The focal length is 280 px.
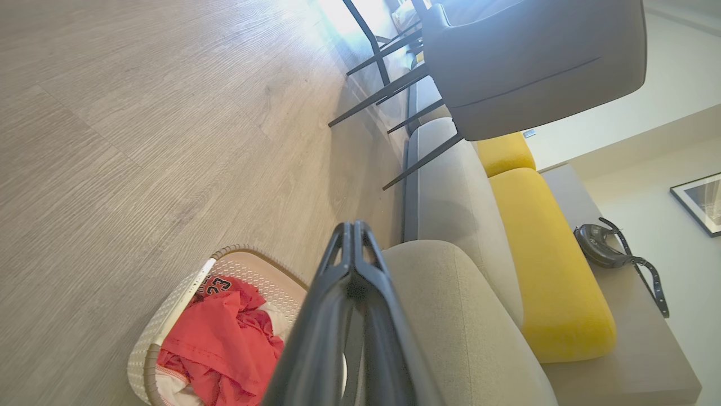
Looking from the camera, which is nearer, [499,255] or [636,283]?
[499,255]

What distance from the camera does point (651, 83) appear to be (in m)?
2.18

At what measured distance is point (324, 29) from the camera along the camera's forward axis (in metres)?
1.38

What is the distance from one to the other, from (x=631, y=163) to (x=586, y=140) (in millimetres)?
403

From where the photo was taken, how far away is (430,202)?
1.22 metres

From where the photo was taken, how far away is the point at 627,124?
80.84 inches

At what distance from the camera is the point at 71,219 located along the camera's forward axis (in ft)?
1.20

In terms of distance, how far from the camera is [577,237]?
1.66m

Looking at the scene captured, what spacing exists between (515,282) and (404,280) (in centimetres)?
76.3

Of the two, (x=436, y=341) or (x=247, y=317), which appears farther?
(x=436, y=341)

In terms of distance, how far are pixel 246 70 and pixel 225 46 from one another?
0.08 meters

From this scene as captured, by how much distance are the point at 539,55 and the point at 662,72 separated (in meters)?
2.60

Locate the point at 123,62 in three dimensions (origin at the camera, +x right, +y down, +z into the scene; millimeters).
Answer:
(-454, -252, 513)

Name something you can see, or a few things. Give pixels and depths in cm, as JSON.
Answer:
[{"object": "grey chair", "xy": [529, 56], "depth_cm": 77.7}, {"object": "basket", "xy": [169, 308], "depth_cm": 31.2}]

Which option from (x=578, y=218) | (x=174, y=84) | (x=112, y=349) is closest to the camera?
(x=112, y=349)

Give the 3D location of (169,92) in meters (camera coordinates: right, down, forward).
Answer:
(-0.400, -0.212, 0.571)

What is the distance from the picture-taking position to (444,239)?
1.03 meters

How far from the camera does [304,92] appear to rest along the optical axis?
1.01m
